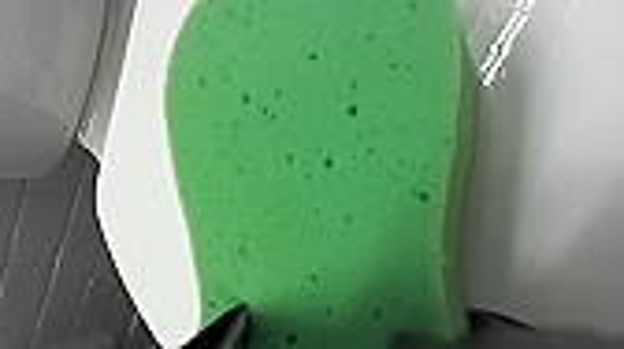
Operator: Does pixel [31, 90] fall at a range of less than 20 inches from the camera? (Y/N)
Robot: Y
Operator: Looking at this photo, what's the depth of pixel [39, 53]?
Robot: 10.3 inches
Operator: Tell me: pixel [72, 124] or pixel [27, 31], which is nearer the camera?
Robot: pixel [27, 31]
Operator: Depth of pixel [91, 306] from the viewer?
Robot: 31.0 inches
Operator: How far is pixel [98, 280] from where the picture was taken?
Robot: 30.4 inches
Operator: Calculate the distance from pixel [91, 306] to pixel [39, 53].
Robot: 28.9 inches
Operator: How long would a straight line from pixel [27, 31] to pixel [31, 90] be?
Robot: 1.8 inches
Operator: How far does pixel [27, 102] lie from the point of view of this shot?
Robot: 10.6 inches
